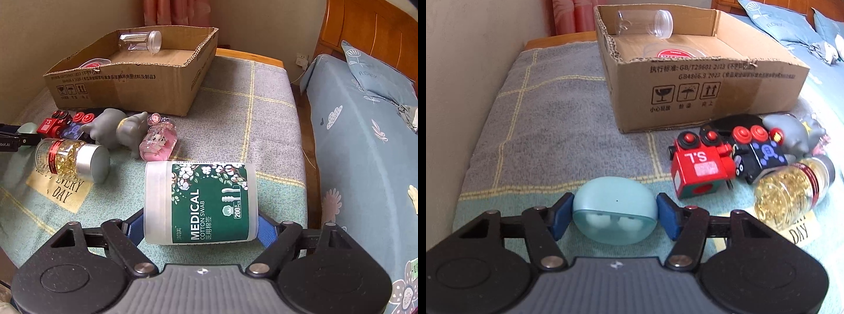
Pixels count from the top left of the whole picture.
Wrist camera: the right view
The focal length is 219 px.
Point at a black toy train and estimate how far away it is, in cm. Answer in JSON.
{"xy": [758, 154], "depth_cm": 15.8}
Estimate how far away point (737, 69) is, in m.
0.17
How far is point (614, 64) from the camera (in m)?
0.16
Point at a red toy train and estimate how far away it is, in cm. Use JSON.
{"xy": [701, 167], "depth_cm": 15.2}
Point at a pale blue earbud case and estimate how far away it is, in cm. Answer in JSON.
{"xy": [615, 209], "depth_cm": 12.6}
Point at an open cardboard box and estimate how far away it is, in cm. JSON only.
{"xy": [706, 86], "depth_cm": 18.2}
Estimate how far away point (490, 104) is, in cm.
26.0
